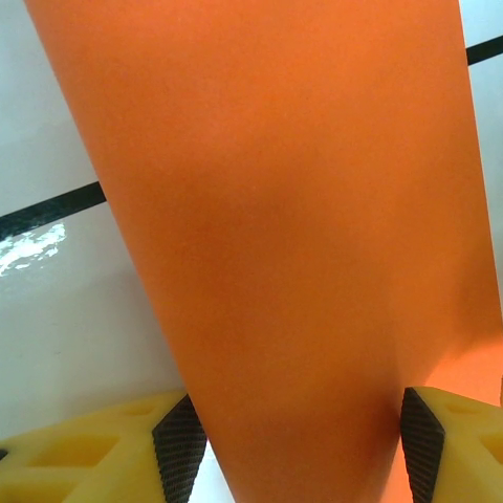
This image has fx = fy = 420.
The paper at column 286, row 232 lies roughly 41 millimetres from the fingertips.
